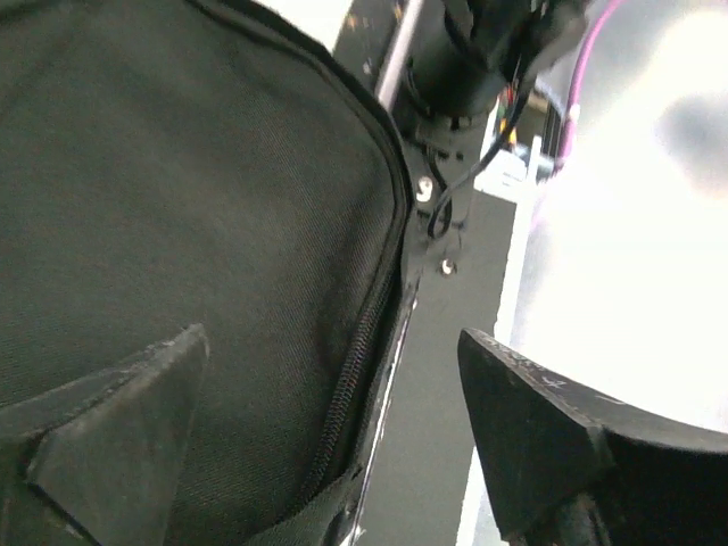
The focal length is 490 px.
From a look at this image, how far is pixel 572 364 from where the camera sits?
0.329m

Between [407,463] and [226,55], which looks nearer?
[226,55]

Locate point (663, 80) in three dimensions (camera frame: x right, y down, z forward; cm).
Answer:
(25.9, -16.7, 43.9)

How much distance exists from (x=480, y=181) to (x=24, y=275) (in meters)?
0.282

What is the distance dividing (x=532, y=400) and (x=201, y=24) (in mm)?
236

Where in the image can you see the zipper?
[366, 341]

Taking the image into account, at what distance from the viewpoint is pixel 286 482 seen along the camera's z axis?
0.169 m

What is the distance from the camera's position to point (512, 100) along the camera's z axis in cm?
37.0

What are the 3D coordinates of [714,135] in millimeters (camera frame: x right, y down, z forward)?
(299, -117, 435)

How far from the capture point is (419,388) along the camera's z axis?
0.294 meters

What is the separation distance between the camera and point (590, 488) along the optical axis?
74 mm

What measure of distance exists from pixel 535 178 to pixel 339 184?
0.685 feet

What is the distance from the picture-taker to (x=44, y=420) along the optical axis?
2.92 inches

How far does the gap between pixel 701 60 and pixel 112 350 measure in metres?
0.538

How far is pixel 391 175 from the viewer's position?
205mm

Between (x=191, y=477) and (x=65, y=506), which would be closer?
(x=65, y=506)

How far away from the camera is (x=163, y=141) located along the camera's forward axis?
206 millimetres

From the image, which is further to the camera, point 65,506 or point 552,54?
point 552,54
